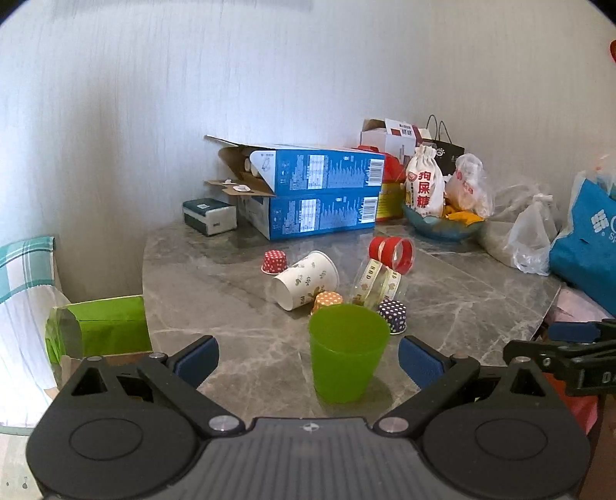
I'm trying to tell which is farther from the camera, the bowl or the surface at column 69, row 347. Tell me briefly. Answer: The bowl, it's more distant.
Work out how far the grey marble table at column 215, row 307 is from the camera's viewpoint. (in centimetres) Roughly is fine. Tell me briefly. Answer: Roughly 40 cm.
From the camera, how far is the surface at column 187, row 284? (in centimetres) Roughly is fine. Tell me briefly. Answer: Its depth is about 46 cm.
